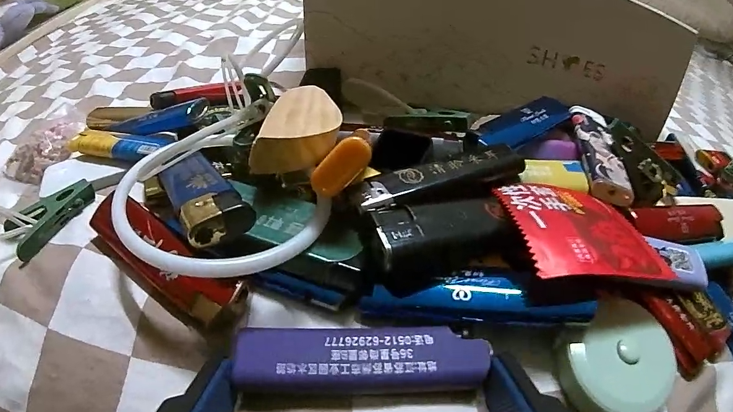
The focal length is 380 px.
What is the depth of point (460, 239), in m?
0.122
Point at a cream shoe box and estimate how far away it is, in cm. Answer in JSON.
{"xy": [486, 28], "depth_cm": 20.1}
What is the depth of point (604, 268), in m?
0.104
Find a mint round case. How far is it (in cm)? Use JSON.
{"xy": [619, 371], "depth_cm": 10.1}
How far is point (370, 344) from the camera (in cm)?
11.0
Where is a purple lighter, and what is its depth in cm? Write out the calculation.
Pixel: (360, 354)
Edges: (361, 329), (361, 394)
Size in the image = 394 - 329 = 65 px
Actual size ~ 1.9 cm
Depth = focal length * actual size / size in the image = 380 * 1.9 / 65 = 11.1 cm
